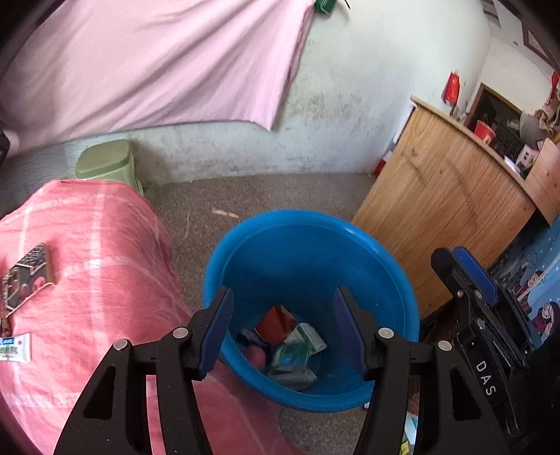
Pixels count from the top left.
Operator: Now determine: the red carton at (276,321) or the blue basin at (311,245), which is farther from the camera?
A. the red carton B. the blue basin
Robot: A.
